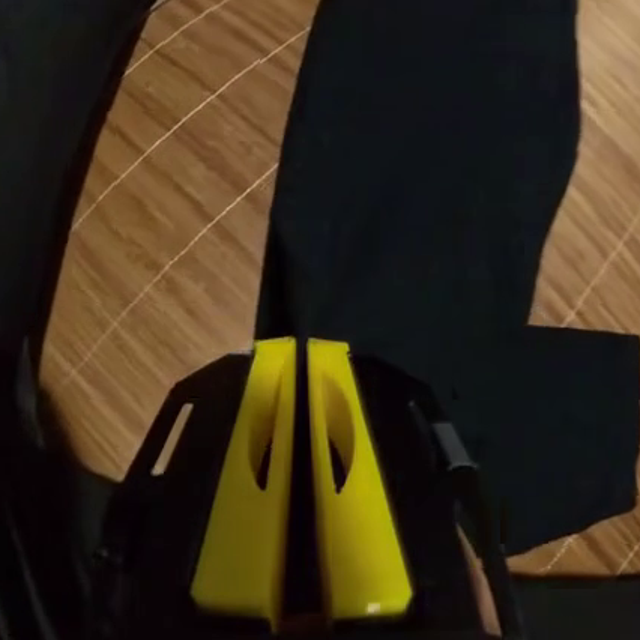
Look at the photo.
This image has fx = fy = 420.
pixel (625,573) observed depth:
0.40m
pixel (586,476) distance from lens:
0.41m
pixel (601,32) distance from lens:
0.52m
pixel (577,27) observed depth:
0.51m
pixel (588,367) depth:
0.43m
